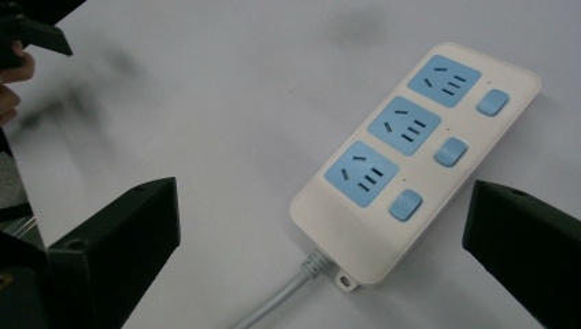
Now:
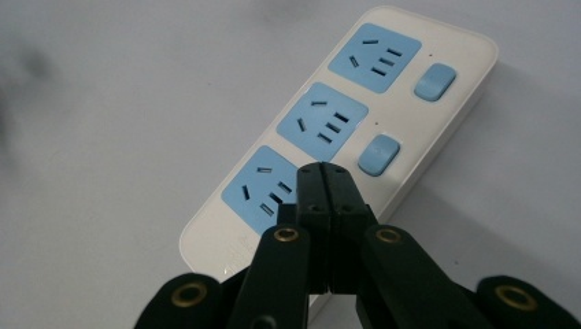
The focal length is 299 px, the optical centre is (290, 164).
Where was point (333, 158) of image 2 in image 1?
[415, 152]
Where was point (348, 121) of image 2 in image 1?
[425, 126]
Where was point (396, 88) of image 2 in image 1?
[463, 105]
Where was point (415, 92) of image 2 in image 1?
[478, 108]
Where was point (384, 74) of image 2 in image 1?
[452, 94]
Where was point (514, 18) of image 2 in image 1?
[548, 58]
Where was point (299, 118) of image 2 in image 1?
[385, 122]
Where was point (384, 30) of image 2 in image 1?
[451, 61]
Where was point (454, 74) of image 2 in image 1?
[507, 98]
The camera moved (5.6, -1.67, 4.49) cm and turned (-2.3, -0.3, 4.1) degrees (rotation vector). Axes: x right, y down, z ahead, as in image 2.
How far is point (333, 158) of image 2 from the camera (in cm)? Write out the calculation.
In image 1: (415, 152)
Lens distortion: small
With the camera's turn undone = (415, 152) rotated by (2.3, 0.3, -4.1) degrees = (416, 131)
Shift in x = 416 − 333 = 83 px
Pixels from centre = 416 − 290 = 126 px
Depth = (focal length × move right − pixels from centre × move ahead) / shift = (299 × 5.6 − 126 × 4.49) / 83 = (1674.4 − 565.74) / 83 = 1108.66 / 83 = 13.4 cm
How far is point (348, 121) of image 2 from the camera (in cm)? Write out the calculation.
In image 1: (425, 126)
Lens distortion: small
With the camera's turn undone = (425, 126) rotated by (2.3, 0.3, -4.1) degrees = (424, 104)
Shift in x = 424 − 348 = 76 px
Pixels from centre = 424 − 290 = 134 px
Depth = (focal length × move right − pixels from centre × move ahead) / shift = (299 × 5.6 − 134 × 4.49) / 76 = (1674.4 − 601.66) / 76 = 1072.74 / 76 = 14.1 cm
